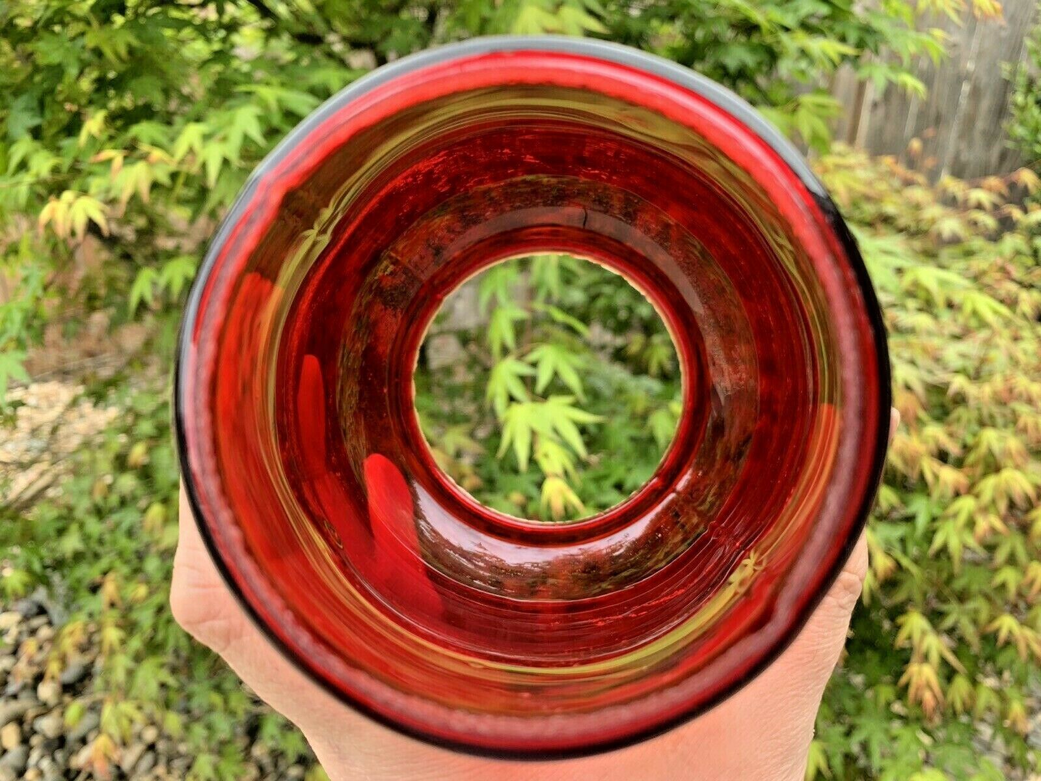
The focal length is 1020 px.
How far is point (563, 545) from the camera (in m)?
0.202
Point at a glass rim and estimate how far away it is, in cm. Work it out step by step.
Pixel: (643, 67)
Opposite edges: (356, 707), (695, 72)
Size in pixels = √((695 - 356)² + (707 - 72)²) = 720 px
Actual size ≈ 9.8 cm
Distance from the camera = focal length · actual size / size in pixels = 1020 · 9.8 / 720 = 13.9 cm
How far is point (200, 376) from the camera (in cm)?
14.3
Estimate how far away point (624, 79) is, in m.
0.140
